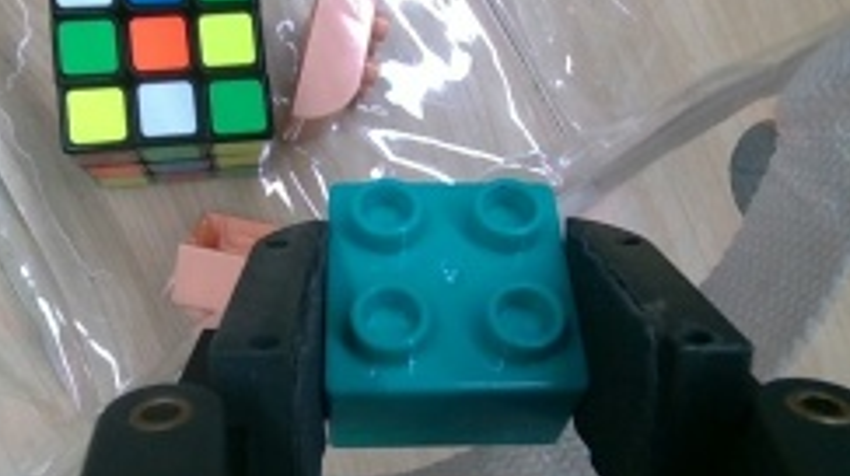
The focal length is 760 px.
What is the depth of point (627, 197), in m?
0.291
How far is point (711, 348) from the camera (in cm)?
6.9
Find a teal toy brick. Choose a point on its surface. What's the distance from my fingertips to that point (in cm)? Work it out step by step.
Where the fingertips would meet: at (443, 272), depth ≈ 11.2 cm
Teal toy brick: at (452, 369), depth ≈ 9.0 cm
Ahead = object depth - fingertip depth = 9.0 - 11.2 = -2.2 cm
Right of the fingertips ≈ -0.1 cm
Down from the fingertips ≈ 1.0 cm
Total distance = sqrt(ahead^2 + right^2 + down^2) = sqrt((-2.2)^2 + (-0.1)^2 + 1.0^2) = 2.4 cm
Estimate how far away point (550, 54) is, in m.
0.291
